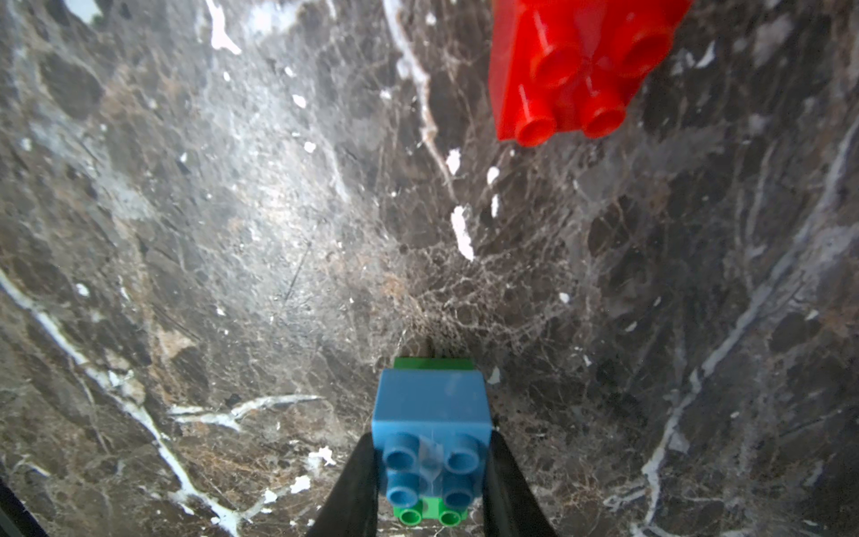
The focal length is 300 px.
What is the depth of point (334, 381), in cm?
12.9
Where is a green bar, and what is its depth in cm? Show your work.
Location: (410, 360)
Edges: (394, 362), (473, 364)
Span in the image = √((473 − 394)² + (364 − 362)²) = 79 px
Real span ≈ 3.1 cm
Distance from the camera = focal length × real span ÷ span in the image = 300 × 3.1 ÷ 79 = 11.8 cm
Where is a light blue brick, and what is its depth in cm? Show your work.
Location: (431, 415)
Edges: (374, 438), (489, 440)
Span in the image = √((489 − 374)² + (440 − 438)²) = 115 px
Real span ≈ 3.2 cm
Distance from the camera = focal length × real span ÷ span in the image = 300 × 3.2 ÷ 115 = 8.3 cm
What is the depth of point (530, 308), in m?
0.114
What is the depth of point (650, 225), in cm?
10.2
